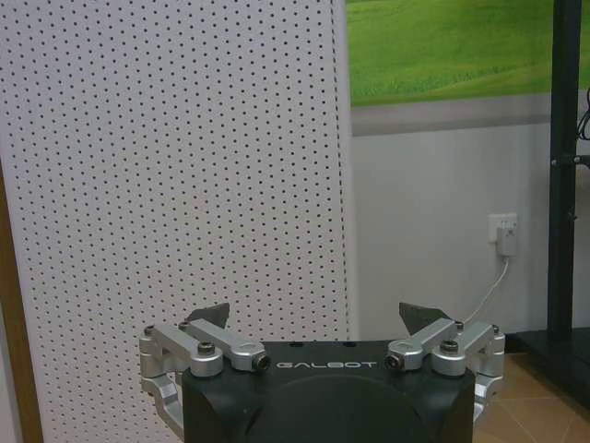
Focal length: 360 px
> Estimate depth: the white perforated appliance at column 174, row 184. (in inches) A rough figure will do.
about 22 in
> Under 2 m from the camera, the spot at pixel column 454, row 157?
yes
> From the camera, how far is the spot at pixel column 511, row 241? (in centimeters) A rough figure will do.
about 104 cm
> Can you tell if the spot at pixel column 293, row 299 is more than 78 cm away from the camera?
no
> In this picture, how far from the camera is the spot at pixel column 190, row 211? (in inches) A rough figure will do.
about 22 in
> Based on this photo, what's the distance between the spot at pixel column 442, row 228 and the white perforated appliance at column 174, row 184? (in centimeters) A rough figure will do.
about 82 cm
